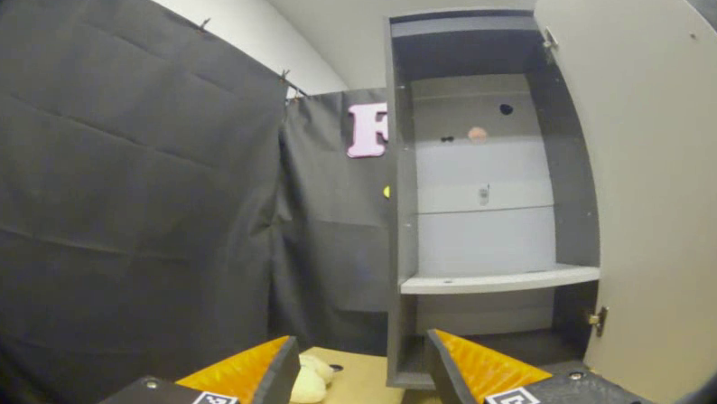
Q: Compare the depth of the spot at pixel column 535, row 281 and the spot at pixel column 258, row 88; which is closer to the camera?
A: the spot at pixel column 535, row 281
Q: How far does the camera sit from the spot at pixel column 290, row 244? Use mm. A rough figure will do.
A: approximately 1244 mm
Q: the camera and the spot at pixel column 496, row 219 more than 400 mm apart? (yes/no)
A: yes
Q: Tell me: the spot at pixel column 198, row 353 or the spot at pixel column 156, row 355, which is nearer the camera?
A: the spot at pixel column 156, row 355
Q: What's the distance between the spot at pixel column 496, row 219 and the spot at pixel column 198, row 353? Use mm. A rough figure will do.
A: approximately 1176 mm
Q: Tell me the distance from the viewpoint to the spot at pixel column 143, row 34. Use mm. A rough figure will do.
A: approximately 723 mm
